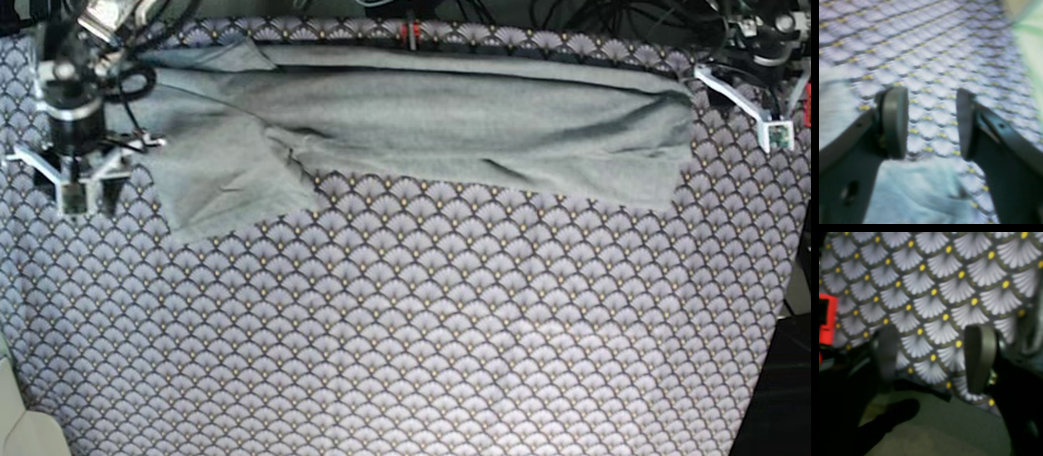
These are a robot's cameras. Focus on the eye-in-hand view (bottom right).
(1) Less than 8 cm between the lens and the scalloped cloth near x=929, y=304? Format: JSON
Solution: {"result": false}
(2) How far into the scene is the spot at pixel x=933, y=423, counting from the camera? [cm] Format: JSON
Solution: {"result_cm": 105.6}
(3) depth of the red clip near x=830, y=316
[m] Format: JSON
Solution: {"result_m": 0.194}
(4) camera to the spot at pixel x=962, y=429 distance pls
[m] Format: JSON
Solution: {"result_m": 0.998}
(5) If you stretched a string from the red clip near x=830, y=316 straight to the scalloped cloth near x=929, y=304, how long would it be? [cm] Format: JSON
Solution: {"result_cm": 11.7}
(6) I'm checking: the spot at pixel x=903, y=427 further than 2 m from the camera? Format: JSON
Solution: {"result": false}
